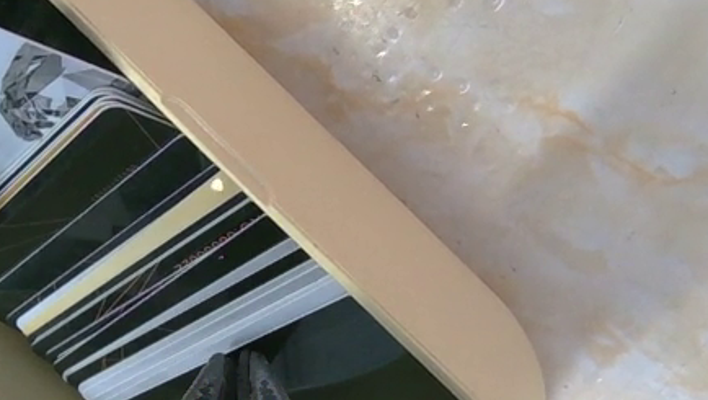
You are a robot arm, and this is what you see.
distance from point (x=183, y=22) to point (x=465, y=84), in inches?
About 2.2 inches.
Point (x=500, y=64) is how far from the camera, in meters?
Depth: 0.142 meters.
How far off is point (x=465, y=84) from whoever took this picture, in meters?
0.145 meters or so.
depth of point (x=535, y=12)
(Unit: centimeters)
The depth is 13.7 centimeters.
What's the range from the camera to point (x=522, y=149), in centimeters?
It's about 14.6 centimeters away.
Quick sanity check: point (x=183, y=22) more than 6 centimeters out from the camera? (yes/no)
yes
